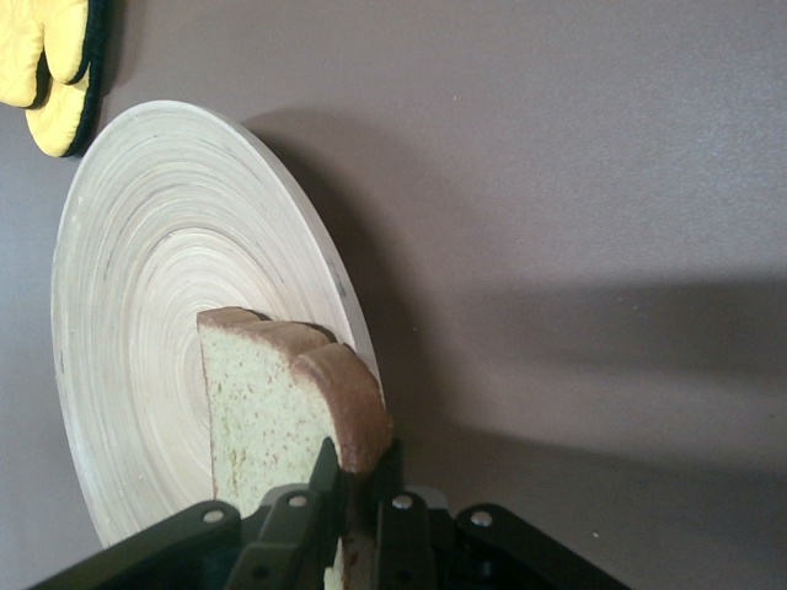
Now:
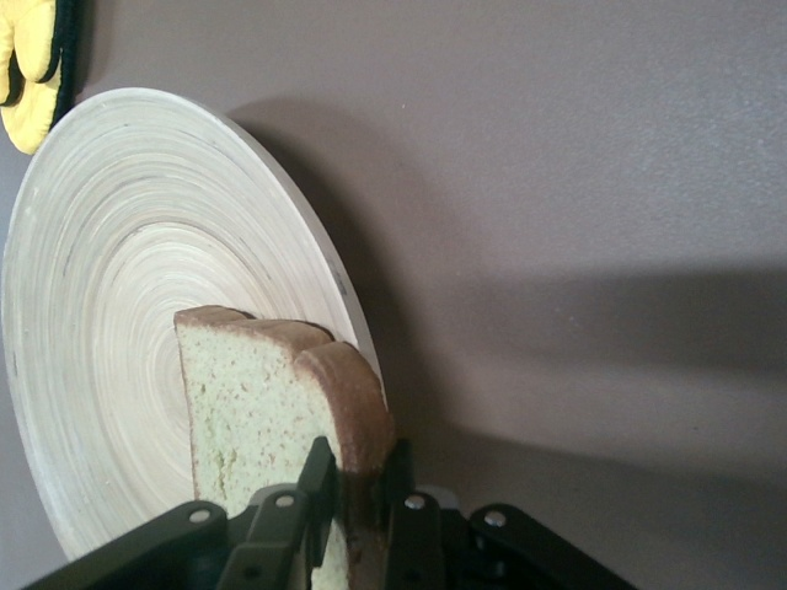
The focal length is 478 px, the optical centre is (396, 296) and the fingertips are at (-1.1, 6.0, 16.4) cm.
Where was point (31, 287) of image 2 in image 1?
[76, 290]
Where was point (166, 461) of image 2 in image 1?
[192, 458]
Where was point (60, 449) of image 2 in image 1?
[100, 443]
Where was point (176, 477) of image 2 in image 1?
[200, 473]
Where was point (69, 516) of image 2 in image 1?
[106, 508]
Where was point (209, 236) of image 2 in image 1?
[230, 241]
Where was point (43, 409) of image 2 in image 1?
[86, 406]
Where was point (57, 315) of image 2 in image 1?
[98, 316]
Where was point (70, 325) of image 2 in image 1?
[110, 326]
